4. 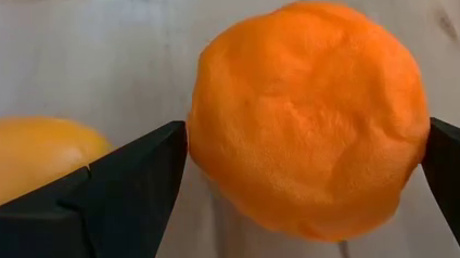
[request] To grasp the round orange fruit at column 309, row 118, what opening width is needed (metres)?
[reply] About 0.061 metres, judging by the image.
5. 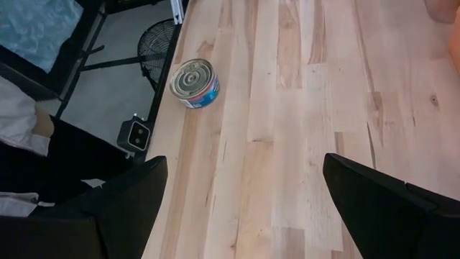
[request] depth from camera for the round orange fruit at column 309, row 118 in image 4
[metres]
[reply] About 0.088 metres from the camera.
